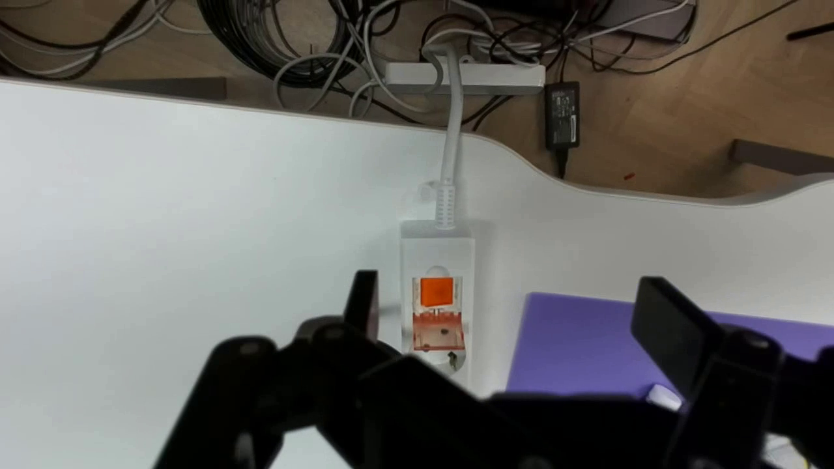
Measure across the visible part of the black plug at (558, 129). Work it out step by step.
Actual size ≈ 7.1 cm
Edges: (545, 129), (579, 129)
Size in the image = 579 − 545 = 34 px
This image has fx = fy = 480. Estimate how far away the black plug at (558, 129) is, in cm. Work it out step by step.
Depth = focal length × actual size ÷ size in the image = 480 × 7.1 ÷ 34 = 100.2 cm
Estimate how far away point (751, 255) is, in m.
0.359
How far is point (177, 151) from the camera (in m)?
0.319
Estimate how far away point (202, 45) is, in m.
0.965
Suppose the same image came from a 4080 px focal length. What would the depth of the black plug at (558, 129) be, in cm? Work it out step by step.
Depth = focal length × actual size ÷ size in the image = 4080 × 7.1 ÷ 34 = 852.0 cm
